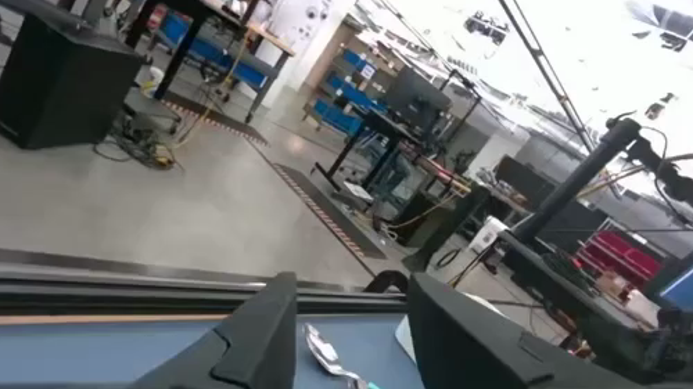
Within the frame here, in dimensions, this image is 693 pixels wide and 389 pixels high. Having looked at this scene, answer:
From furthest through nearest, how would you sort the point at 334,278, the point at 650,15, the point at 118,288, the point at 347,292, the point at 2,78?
1. the point at 650,15
2. the point at 334,278
3. the point at 2,78
4. the point at 347,292
5. the point at 118,288

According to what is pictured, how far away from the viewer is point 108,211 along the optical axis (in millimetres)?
1965

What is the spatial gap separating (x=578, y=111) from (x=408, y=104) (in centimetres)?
176.8

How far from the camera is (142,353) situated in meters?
0.301

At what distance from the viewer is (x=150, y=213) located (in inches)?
85.11

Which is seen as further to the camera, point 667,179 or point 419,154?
point 419,154

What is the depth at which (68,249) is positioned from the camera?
5.152 feet

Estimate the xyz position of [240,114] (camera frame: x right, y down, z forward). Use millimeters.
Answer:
(-1166, -876, 4888)

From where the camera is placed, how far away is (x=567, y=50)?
4480 millimetres

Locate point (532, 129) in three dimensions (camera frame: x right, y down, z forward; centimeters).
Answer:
(197.0, -68.6, 494.8)

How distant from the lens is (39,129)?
6.368 feet

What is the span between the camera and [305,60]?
17.426 feet

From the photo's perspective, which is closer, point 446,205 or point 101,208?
point 101,208

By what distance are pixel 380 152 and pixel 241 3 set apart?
2.225 metres

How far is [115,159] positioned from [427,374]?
8.795ft

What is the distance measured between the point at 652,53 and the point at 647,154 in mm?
3608

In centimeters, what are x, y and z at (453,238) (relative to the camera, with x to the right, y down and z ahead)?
(106.1, 44.7, 454.7)

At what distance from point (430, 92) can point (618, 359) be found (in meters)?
3.951

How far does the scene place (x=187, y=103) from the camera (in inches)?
155.84

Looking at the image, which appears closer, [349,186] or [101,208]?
[101,208]

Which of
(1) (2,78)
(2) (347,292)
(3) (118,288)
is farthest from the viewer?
(1) (2,78)

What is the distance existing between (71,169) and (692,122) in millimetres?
4775

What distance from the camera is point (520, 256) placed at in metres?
1.193
